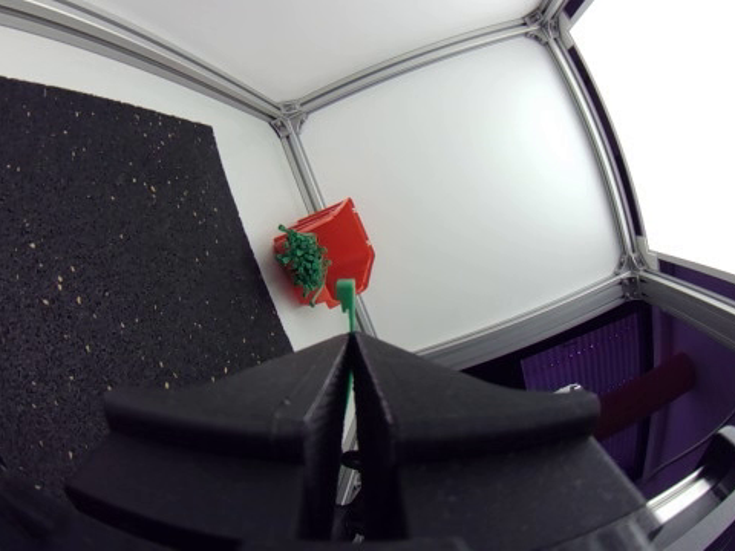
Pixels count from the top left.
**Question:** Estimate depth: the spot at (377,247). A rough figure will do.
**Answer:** From the viewpoint of this photo, the spot at (377,247) is 0.87 m away.

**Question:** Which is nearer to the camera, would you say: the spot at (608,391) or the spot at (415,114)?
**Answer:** Between the spot at (415,114) and the spot at (608,391), the nearer to the camera turns out to be the spot at (415,114).

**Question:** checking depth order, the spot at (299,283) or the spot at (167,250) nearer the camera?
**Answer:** Of the spot at (299,283) and the spot at (167,250), the one in front from the camera's view is the spot at (167,250).

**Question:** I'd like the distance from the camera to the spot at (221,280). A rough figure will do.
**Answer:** The spot at (221,280) appears at a camera distance of 0.40 m.

